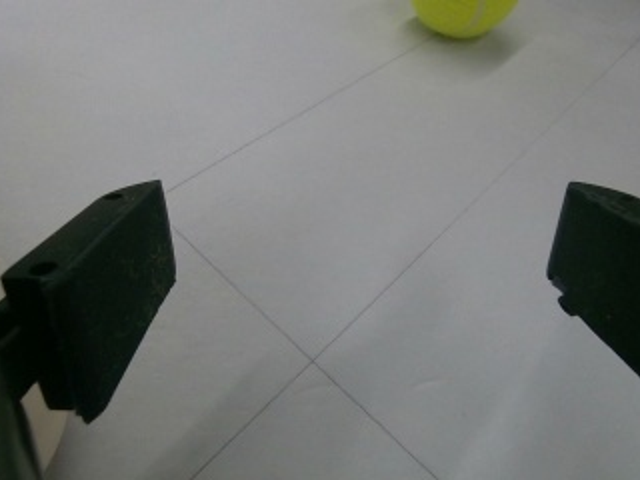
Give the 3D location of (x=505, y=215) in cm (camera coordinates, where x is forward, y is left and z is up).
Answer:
(17.0, -7.4, 1.0)

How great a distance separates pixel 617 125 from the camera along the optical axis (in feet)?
0.699

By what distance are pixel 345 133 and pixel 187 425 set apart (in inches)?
5.38

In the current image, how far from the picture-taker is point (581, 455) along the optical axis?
0.379ft

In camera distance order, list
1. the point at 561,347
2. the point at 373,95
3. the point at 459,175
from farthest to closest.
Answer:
the point at 373,95 → the point at 459,175 → the point at 561,347

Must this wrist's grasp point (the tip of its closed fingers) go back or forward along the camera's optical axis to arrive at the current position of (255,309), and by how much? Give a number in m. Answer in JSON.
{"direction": "forward", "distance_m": 0.031}

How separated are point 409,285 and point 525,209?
6.5 centimetres

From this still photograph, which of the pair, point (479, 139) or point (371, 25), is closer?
point (479, 139)

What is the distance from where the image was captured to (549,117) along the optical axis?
0.215 m

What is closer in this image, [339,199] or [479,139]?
[339,199]

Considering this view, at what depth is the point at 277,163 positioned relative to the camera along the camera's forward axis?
0.601ft

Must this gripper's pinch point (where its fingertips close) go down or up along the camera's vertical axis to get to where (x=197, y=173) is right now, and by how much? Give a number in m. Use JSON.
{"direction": "up", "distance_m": 0.023}

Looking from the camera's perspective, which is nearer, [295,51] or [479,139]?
[479,139]

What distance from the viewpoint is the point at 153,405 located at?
11.9cm

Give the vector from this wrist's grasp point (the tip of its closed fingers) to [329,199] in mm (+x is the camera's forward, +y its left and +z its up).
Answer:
(64, 4, 12)

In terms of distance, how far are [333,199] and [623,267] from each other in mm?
118

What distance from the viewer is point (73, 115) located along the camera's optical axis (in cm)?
19.7

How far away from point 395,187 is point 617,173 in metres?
0.104

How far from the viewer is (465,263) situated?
0.155 metres

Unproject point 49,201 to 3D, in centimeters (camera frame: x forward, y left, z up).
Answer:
(16.4, 10.1, 1.5)

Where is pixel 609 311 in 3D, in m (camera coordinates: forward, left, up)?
(0.066, -0.045, -0.011)

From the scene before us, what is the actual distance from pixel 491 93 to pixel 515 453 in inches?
7.06

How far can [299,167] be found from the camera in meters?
0.183

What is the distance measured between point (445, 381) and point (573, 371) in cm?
4.1

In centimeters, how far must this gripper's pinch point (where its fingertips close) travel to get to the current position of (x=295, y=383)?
5.1

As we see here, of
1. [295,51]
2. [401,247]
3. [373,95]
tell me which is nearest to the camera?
[401,247]

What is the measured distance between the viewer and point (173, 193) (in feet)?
0.557
